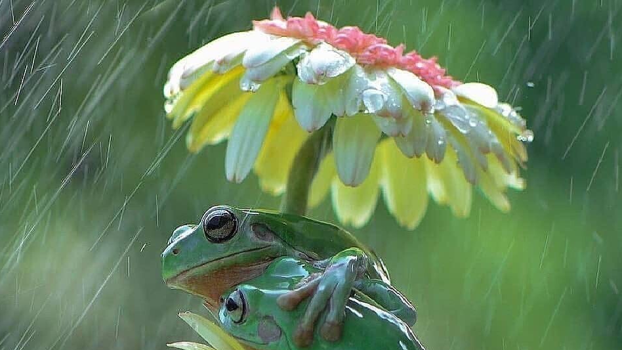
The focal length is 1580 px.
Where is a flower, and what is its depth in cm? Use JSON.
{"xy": [363, 108], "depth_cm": 33.7}
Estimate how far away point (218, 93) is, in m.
0.376
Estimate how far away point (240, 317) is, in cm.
32.6
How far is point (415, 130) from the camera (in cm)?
34.2
